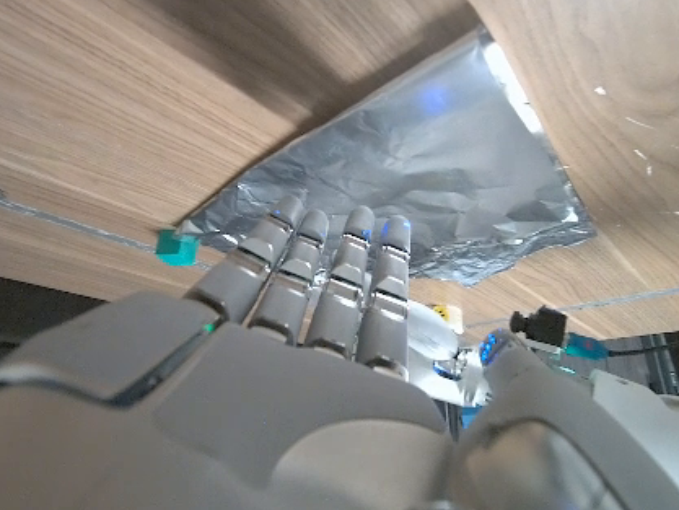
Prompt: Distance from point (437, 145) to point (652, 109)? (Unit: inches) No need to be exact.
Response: 5 in

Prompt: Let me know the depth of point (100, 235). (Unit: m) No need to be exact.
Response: 0.39 m

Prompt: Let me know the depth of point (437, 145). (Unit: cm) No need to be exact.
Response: 23 cm

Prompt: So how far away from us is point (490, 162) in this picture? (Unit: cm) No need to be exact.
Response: 24 cm

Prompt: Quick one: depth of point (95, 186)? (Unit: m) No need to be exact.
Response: 0.31 m

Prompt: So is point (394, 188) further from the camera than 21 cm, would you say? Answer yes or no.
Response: yes

